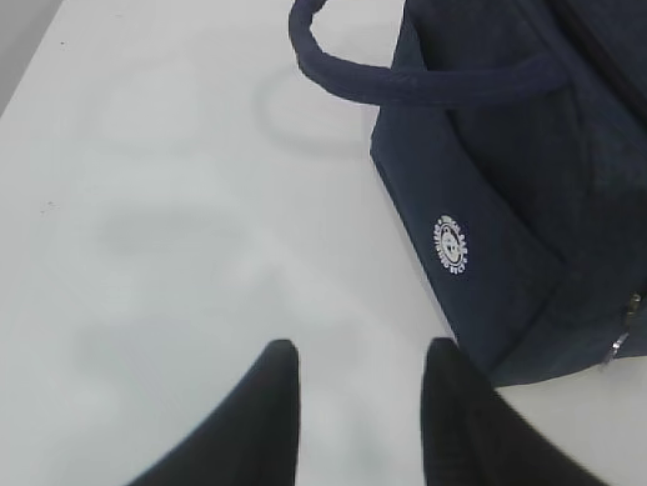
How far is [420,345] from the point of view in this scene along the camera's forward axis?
37.9 centimetres

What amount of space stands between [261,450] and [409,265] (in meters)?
0.34

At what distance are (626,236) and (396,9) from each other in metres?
0.40

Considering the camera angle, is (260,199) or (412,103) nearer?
(412,103)

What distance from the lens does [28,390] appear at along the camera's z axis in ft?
1.21

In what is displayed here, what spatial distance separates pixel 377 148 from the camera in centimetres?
44.5

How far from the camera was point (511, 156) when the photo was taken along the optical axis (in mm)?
287

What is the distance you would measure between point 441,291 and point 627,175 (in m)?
0.15

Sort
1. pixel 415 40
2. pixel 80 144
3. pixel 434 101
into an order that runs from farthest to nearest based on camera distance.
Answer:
pixel 80 144 → pixel 415 40 → pixel 434 101

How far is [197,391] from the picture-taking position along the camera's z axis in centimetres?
36.5

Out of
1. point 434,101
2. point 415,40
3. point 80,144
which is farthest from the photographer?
point 80,144

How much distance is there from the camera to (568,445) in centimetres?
34.3

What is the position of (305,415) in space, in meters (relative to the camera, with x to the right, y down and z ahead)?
(-0.010, 0.098, 0.356)

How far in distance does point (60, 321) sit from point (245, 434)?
0.35 m

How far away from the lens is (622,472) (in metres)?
0.33

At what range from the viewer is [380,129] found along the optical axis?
17.12 inches

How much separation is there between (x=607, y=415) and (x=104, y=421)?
28.5 cm

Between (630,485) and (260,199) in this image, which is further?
(260,199)

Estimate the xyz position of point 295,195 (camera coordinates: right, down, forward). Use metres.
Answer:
(-0.021, -0.035, 0.451)

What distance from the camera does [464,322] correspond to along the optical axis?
361mm

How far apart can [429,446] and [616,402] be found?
0.29 m

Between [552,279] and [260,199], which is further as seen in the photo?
[260,199]

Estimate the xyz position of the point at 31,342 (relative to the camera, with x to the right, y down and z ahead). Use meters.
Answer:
(-0.176, 0.060, 0.386)
